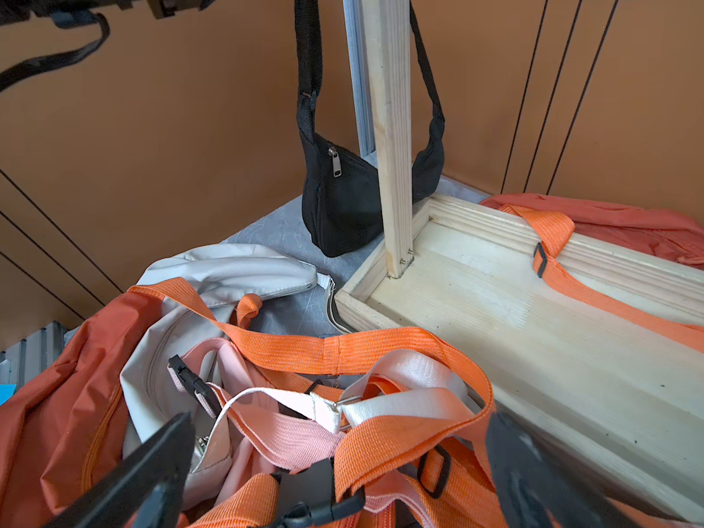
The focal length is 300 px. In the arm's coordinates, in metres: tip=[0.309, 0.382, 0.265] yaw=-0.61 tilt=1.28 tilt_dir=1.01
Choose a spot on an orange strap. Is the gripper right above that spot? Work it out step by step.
Orange strap: at (555, 229)
Where the gripper would land: (374, 509)
Error right in the image: about 0.240 m
Error up in the image: about 0.258 m
Image right, in the arm's axes = (cos(yaw), sin(yaw)) = (cos(-0.61), sin(-0.61)) = (0.820, -0.573)
Image up, in the arm's axes = (-sin(yaw), cos(yaw)) = (0.573, 0.820)
Move = error right * image right + error up * image up = 0.240 * (0.820, -0.573) + 0.258 * (0.573, 0.820) = (0.345, 0.074) m
New position = tip + move = (0.309, 0.382) + (0.345, 0.074) = (0.654, 0.456) m
Distance to move = sqrt(0.345^2 + 0.074^2) = 0.353 m
Lined up (within 0.02 m)? 0.353 >= 0.02, so no
